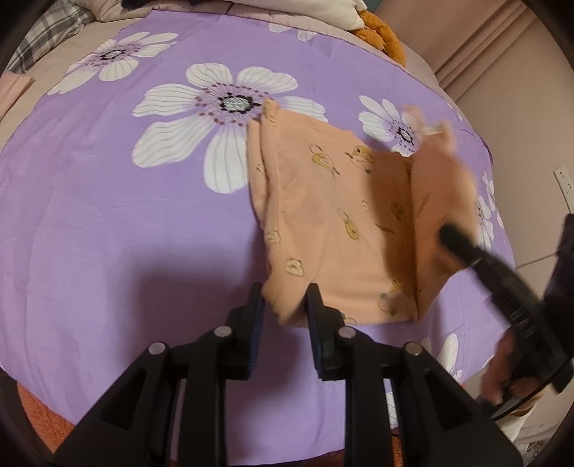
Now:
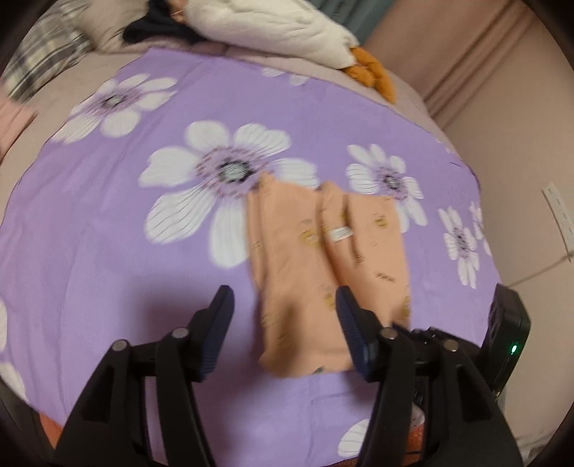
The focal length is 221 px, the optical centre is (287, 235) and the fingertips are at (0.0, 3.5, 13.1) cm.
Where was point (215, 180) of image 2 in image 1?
[214, 109]
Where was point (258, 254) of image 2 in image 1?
[259, 177]
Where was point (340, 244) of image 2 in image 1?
[355, 174]
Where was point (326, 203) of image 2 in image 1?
[338, 134]
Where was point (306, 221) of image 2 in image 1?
[316, 151]
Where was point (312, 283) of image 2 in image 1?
[323, 208]
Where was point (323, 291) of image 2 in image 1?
[337, 217]
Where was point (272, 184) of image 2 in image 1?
[278, 112]
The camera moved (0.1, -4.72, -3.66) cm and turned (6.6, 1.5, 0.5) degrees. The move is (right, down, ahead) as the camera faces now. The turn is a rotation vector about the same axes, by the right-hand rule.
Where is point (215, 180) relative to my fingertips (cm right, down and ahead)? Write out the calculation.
Match in image 1: (214, 109)
Lens distortion: too large to triangulate
Depth ~ 26.1 cm
Right of the camera ~ -9.1 cm
Down from the camera ~ -6.9 cm
Offset = (right, down, depth) - fingertips = (-9.1, -6.9, 26.1) - (0.0, 3.5, 13.1) = (-9.1, -10.4, 13.0) cm
Between the fingers? no
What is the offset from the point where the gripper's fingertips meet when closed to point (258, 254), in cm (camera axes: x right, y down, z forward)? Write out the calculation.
Match in image 1: (259, 177)
Lens distortion: small
Without the rotation = (259, 177) rotated by (-6.6, -1.5, -0.5) degrees = (253, 204)
Disparity in y = 204 - 254 = -50 px
Pixels from centre = 204 - 235 = -31 px
Depth = (focal length * move down - pixels from centre * move ahead) / disparity = (221 * (-4.72) - (-31) * (-3.66)) / (-50) = (-1043.12 - 113.46) / (-50) = -1156.58 / (-50) = 23.1 cm
Right of the camera = (x - centre x) * depth / focal length = (258 - 287) * 23.1 / 221 = -3.0 cm
Down from the camera = (y - centre y) * depth / focal length = (254 - 235) * 23.1 / 221 = 2.0 cm
Offset = (right, down, depth) - fingertips = (-3.0, 2.0, 23.1) - (0.0, 3.5, 13.1) = (-3.0, -1.5, 10.0) cm
Between the fingers? no
